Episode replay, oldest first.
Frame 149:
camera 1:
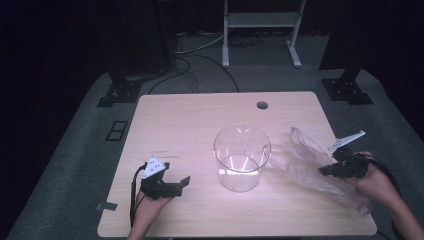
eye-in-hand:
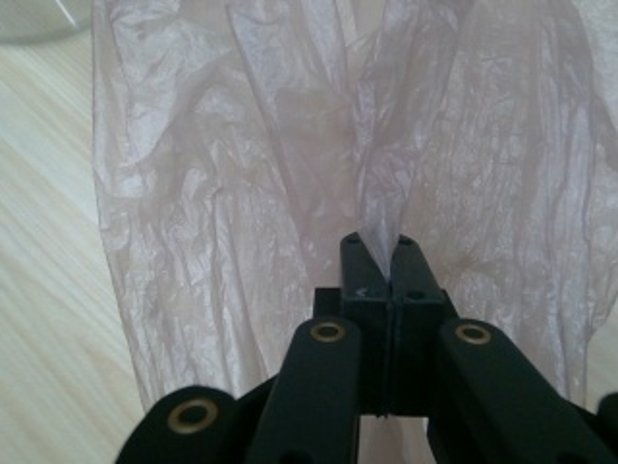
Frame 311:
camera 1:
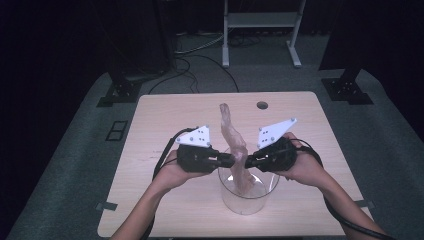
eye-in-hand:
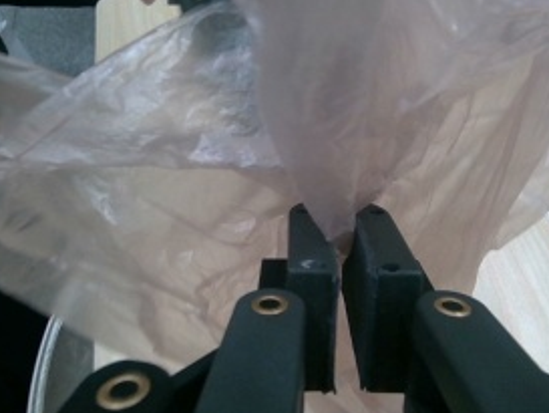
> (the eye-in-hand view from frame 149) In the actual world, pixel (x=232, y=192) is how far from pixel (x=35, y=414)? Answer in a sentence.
Taking depth into account, pixel (x=232, y=192) and pixel (x=35, y=414) are 12.0 cm apart.
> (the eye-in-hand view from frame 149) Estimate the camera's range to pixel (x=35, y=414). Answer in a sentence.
Pixel (x=35, y=414) lies at roughly 17.6 cm from the camera.
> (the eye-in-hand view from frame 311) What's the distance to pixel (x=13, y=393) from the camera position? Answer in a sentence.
The scene depth at pixel (x=13, y=393) is 34.5 cm.
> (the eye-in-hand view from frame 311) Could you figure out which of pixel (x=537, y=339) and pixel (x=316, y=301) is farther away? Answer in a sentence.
Of pixel (x=537, y=339) and pixel (x=316, y=301), the one with the larger depth is pixel (x=537, y=339).
